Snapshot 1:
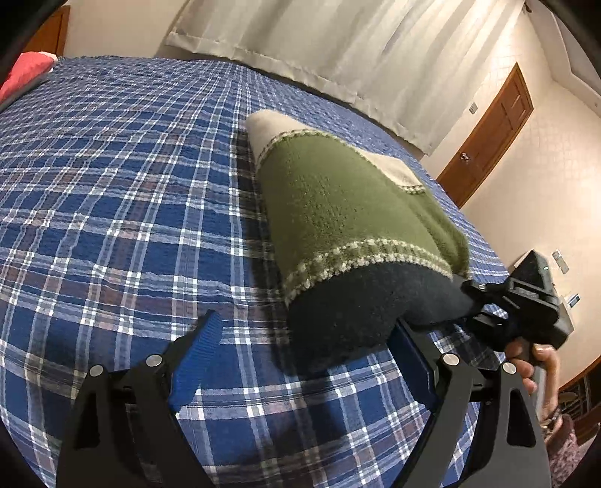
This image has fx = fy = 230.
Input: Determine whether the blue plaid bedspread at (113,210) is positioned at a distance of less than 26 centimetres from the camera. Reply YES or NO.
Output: YES
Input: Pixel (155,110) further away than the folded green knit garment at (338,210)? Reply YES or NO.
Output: YES
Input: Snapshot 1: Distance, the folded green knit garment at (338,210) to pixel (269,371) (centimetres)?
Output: distance from the folded green knit garment at (338,210) to pixel (269,371) is roughly 9 centimetres
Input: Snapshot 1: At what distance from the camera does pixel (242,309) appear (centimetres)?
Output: Pixel (242,309) lies at roughly 12 centimetres from the camera.
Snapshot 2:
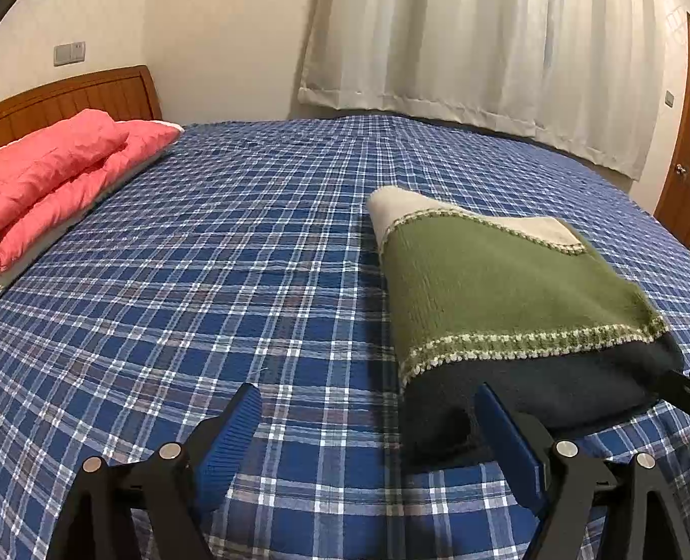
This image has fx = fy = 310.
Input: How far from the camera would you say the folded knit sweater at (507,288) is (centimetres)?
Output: Looking through the camera, the folded knit sweater at (507,288) is about 17 centimetres away.
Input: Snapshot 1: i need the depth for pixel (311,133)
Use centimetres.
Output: Pixel (311,133) has a depth from the camera of 18 centimetres.
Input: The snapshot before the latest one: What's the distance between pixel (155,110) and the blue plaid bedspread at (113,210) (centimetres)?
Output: Taking depth into account, pixel (155,110) and the blue plaid bedspread at (113,210) are 23 centimetres apart.
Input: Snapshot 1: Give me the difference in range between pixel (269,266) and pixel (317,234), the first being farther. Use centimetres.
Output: The range offset of pixel (269,266) beyond pixel (317,234) is 4 centimetres.
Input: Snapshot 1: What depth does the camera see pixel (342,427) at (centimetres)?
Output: Measured from the camera, pixel (342,427) is 10 centimetres away.
